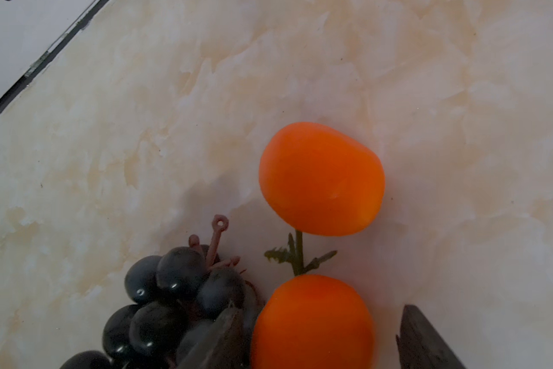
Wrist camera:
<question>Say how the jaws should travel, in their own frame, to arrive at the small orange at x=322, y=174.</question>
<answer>Right: 0.2 centimetres, up: 4.8 centimetres, forward: 1.1 centimetres.</answer>
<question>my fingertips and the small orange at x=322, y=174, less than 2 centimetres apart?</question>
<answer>No.</answer>
